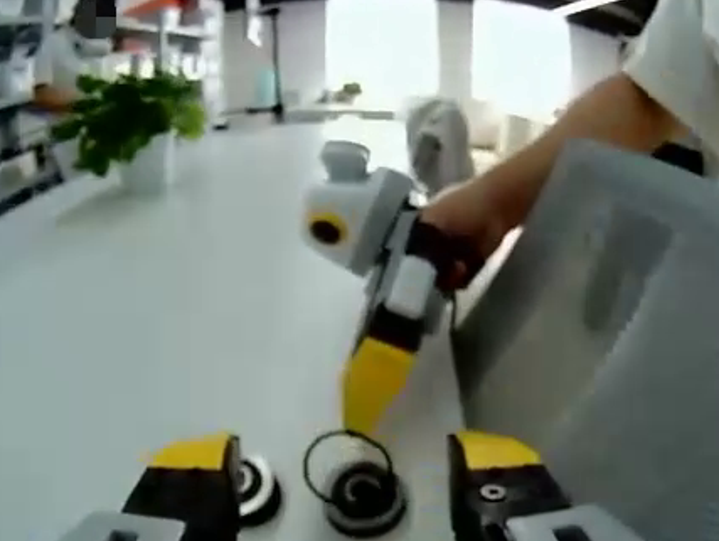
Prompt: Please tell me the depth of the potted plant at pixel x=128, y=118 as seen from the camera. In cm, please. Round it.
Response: 57 cm

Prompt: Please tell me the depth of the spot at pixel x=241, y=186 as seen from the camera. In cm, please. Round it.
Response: 69 cm

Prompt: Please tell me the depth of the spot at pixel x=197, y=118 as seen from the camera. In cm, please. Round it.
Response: 72 cm

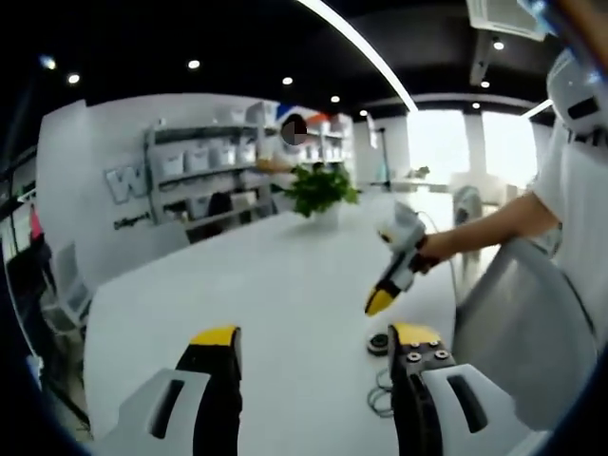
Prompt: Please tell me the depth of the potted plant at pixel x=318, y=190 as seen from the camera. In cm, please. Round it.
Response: 90 cm

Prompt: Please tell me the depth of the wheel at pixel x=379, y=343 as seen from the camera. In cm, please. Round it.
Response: 28 cm

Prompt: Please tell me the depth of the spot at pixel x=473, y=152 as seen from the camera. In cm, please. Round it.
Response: 329 cm

